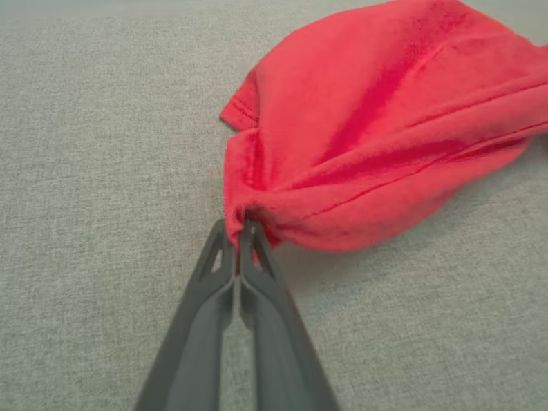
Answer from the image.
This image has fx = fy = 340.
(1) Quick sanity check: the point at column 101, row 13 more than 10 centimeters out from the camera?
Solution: yes
